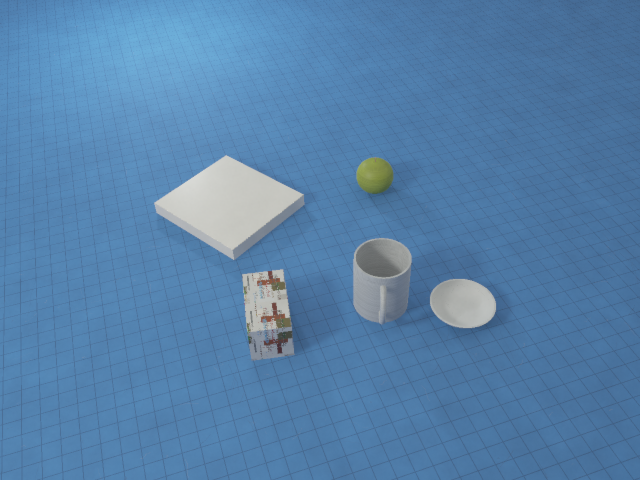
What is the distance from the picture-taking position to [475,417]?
94.7 cm

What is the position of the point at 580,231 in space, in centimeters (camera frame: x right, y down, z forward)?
(47.8, -1.6, 122.2)

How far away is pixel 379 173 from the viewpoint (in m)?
1.270

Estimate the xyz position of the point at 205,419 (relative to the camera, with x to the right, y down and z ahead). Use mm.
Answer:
(-164, 258, 957)

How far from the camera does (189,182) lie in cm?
131.8

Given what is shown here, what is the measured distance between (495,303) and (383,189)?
0.337 m

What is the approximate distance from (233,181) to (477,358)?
0.588 meters

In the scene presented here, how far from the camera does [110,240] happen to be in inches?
48.81

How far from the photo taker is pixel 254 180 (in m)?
1.317

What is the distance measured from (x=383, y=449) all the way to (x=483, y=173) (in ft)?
2.160

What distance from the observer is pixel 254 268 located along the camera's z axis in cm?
117.6

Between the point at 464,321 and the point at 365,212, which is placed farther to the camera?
the point at 365,212

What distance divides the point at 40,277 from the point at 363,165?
24.57 inches

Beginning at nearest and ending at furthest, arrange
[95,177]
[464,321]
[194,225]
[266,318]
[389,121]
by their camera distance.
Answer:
[266,318] < [464,321] < [194,225] < [95,177] < [389,121]

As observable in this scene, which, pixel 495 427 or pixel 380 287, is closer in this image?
pixel 495 427

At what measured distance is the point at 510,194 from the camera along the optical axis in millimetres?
1304

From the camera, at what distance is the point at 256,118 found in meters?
1.528
